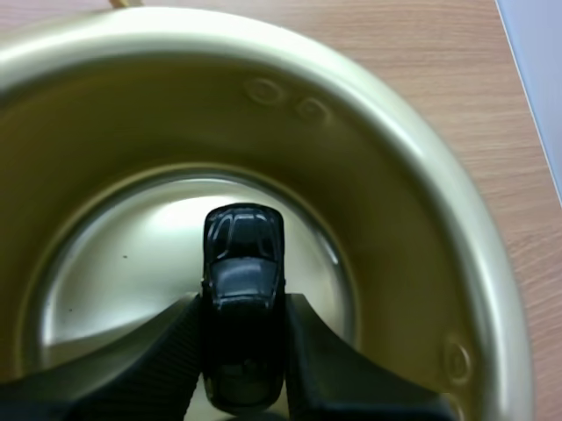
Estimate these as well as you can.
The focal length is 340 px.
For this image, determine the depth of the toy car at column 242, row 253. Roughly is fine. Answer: approx. 11 centimetres
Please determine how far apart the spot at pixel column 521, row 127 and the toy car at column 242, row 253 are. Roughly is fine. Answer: approx. 18 centimetres
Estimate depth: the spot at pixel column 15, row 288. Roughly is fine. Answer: approx. 12 centimetres
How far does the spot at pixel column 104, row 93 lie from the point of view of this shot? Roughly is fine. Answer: approx. 9 centimetres
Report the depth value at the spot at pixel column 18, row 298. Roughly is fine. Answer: approx. 12 centimetres
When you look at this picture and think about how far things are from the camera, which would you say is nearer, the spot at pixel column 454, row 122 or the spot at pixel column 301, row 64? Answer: the spot at pixel column 301, row 64
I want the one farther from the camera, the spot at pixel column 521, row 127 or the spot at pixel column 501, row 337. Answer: the spot at pixel column 521, row 127
